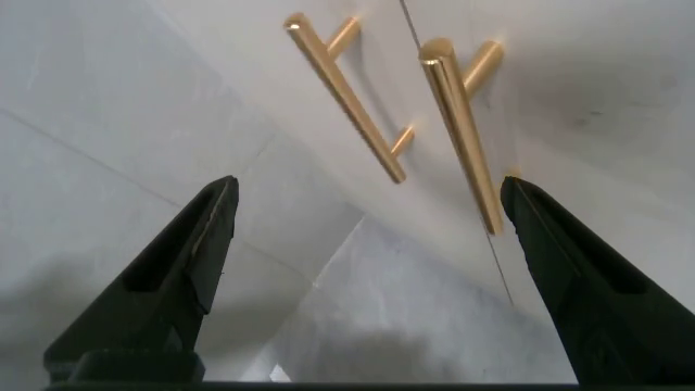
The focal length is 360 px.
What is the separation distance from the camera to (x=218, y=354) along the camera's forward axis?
830mm

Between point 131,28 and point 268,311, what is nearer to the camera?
point 131,28

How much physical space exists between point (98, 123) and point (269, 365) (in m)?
0.685

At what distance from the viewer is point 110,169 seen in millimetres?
509

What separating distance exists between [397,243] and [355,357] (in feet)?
0.921

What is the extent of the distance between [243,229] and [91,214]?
260mm

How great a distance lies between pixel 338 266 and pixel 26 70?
28.01 inches

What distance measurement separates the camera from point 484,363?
0.683 m

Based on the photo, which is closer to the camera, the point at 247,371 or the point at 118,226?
the point at 118,226

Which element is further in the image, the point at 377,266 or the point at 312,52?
the point at 377,266

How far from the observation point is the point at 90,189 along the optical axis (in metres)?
0.504

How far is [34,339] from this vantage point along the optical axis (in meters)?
0.546

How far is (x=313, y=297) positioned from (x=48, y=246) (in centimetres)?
57.3

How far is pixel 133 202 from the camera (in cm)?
54.8

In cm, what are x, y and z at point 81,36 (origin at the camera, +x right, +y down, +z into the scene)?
(-29.7, -18.0, 40.1)

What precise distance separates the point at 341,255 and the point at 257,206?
0.314 metres

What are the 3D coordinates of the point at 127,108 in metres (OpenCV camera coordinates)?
(-0.294, -0.119, 0.480)

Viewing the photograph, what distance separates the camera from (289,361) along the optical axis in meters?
0.875

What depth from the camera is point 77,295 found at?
558mm

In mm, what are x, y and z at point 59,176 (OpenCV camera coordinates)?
(-382, -27, 474)

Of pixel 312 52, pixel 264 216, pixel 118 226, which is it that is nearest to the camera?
pixel 312 52

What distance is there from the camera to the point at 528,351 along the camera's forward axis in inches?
26.00

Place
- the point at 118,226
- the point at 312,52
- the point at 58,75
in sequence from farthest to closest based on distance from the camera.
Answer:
the point at 118,226 → the point at 58,75 → the point at 312,52
